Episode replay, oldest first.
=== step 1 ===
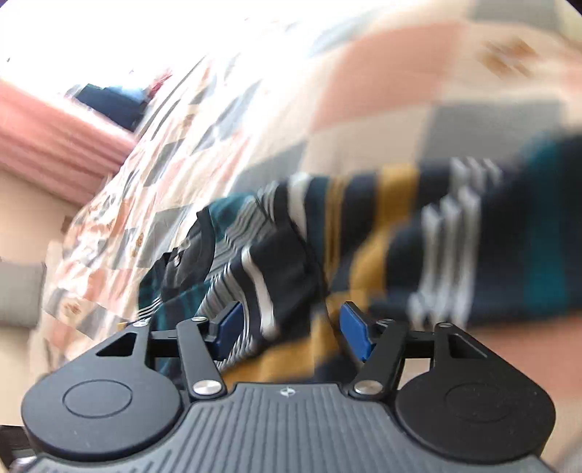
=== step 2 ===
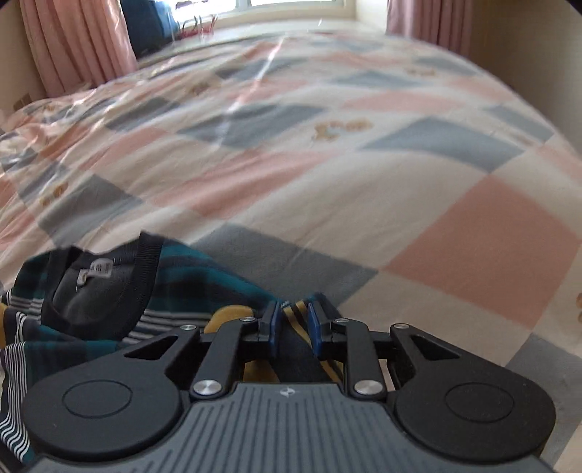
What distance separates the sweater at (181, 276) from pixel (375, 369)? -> 16.7 centimetres
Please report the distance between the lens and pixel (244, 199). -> 24.9 centimetres
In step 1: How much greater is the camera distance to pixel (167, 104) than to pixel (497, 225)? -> 75.3 centimetres
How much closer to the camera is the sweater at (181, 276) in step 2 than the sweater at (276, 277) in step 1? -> 6.4 centimetres
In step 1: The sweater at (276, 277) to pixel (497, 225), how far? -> 19.5 centimetres
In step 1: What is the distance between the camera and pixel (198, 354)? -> 7.2 centimetres
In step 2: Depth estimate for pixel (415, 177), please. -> 20.5 centimetres
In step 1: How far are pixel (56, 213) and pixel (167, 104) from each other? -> 132.3 centimetres
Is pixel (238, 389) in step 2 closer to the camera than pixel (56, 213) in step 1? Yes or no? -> yes
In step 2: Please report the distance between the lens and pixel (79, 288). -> 20.6 centimetres
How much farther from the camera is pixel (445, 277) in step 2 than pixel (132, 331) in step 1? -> 8.4 centimetres
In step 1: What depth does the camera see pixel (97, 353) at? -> 6.4 centimetres
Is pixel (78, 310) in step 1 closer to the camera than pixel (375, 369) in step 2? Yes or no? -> no
